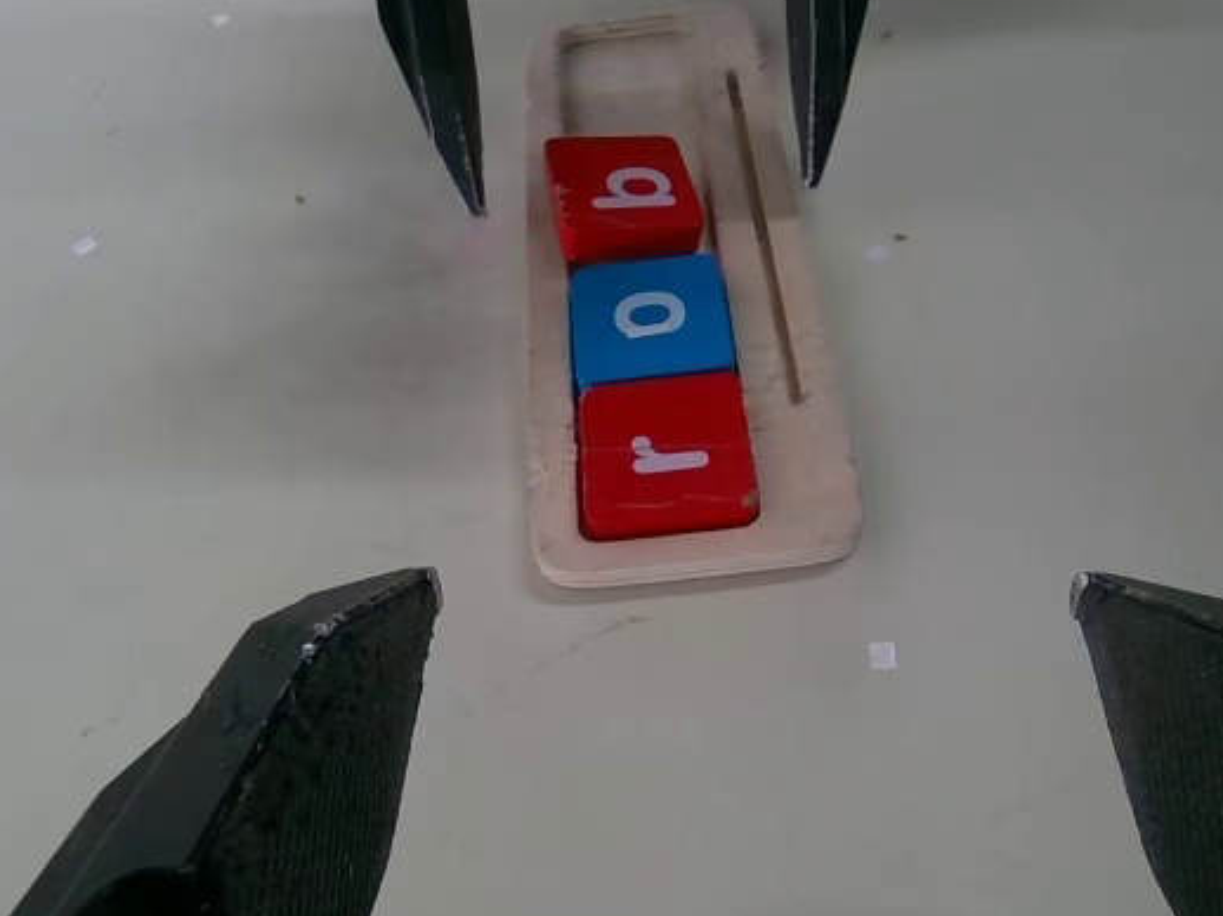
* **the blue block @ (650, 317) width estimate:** 3.1 cm
